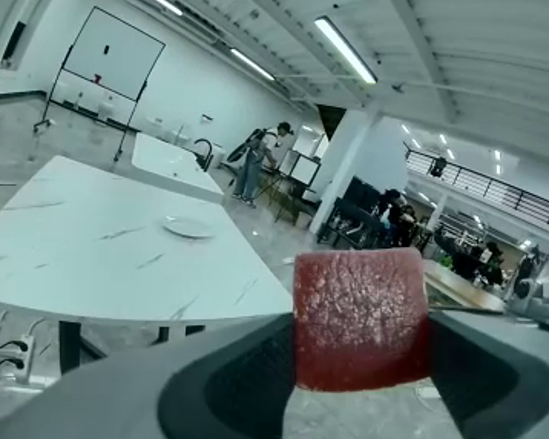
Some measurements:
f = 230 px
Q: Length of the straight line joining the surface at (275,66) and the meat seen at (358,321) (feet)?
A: Approximately 18.4 feet
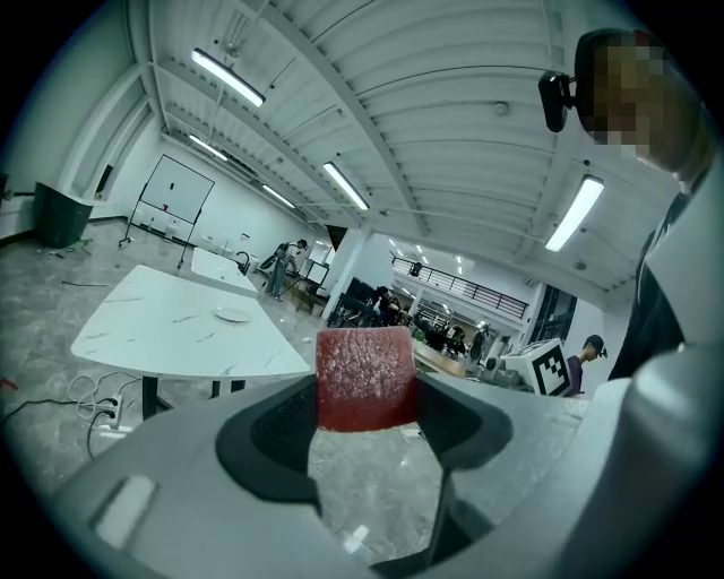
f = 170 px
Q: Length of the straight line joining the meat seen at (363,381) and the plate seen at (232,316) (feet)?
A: Approximately 2.6 feet
